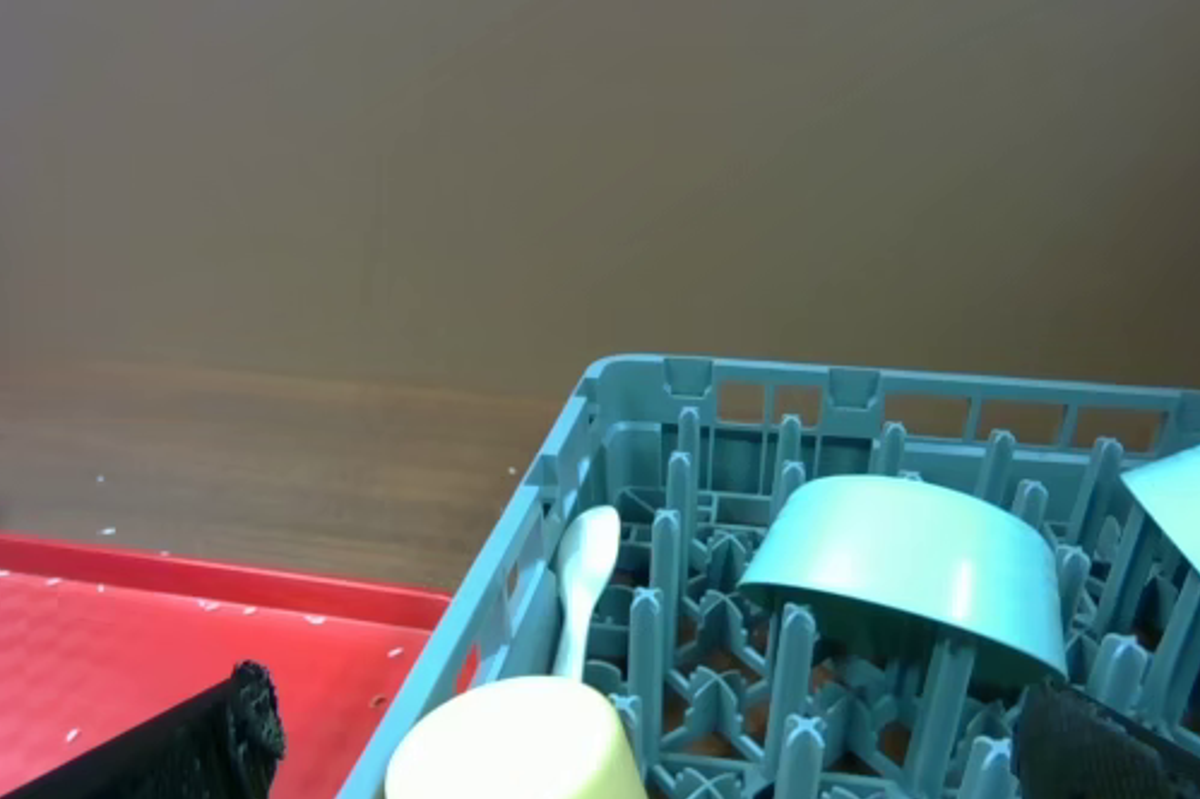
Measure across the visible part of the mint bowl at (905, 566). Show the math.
Physical span ≈ 9.9 cm
Edge pixels: (769, 532), (1061, 621)
Span in the image = √((1061 − 769)² + (621 − 532)²) = 305 px
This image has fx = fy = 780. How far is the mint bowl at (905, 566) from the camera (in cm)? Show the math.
Depth = focal length × physical span ÷ span in the image = 780 × 9.9 ÷ 305 = 25.3 cm
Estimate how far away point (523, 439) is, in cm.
58.6
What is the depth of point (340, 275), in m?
0.65
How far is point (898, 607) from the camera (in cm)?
24.1
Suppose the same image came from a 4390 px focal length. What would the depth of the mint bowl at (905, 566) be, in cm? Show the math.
Depth = focal length × physical span ÷ span in the image = 4390 × 9.9 ÷ 305 = 142.5 cm
